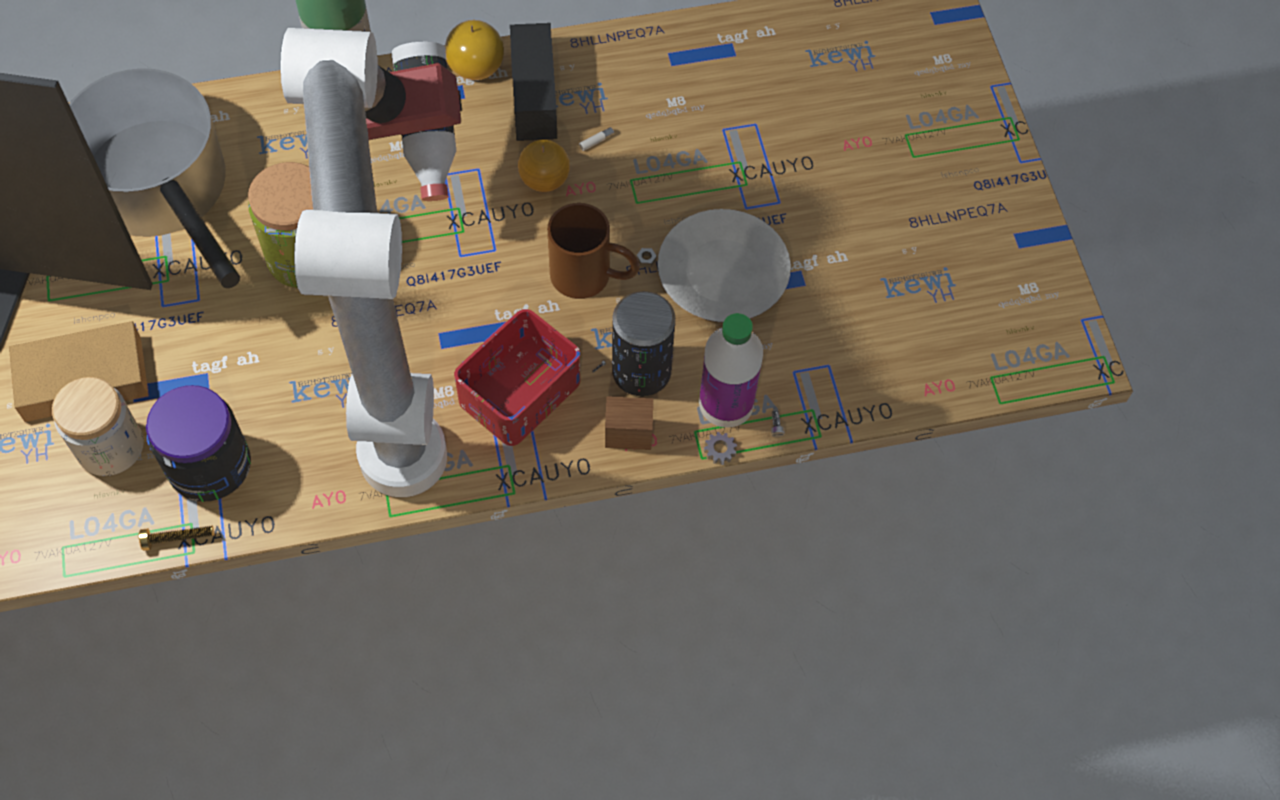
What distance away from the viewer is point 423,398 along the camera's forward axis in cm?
161.6

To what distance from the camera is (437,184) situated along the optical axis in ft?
5.825

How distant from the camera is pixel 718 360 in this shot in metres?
1.675

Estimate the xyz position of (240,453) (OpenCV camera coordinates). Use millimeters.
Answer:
(-415, 56, 1700)

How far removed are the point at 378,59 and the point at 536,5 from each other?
93.3 cm

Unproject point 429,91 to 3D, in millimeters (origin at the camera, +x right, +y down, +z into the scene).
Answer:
(-214, -313, 1660)

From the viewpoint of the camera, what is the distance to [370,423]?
1619 millimetres

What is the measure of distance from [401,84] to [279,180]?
19.8cm

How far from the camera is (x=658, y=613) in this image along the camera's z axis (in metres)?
2.369

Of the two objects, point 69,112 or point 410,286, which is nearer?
point 69,112

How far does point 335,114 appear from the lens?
1459 mm

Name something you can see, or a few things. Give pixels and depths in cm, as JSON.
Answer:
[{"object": "pot", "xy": [152, 147], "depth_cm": 193.3}, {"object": "block", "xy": [533, 81], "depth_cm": 192.3}]

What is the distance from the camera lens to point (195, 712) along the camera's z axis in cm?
228.7

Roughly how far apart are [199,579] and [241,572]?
0.061 meters

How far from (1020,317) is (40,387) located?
1.080 meters

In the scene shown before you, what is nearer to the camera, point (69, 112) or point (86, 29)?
point (69, 112)

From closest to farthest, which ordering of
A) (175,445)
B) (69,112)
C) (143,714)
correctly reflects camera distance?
1. (69,112)
2. (175,445)
3. (143,714)

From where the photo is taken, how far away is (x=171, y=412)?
5.437 feet
